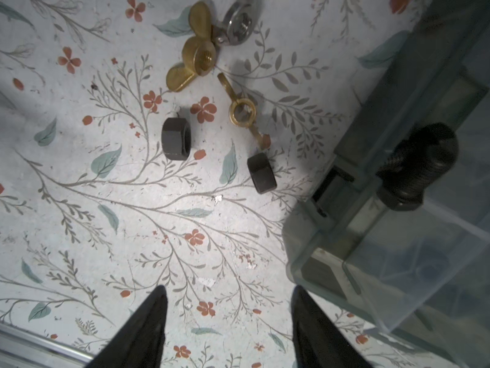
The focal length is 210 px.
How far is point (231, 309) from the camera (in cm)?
19.6
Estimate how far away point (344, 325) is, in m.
0.196
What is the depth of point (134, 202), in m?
0.166
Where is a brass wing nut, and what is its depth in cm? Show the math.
Pixel: (198, 49)
Edge pixels: (184, 45), (216, 56)
Size in pixels = sqrt((216 - 184)^2 + (56 - 45)^2) = 34 px
True size: about 1.9 cm
Distance from the camera = focal length * true size / size in pixels = 210 * 1.9 / 34 = 11.7 cm
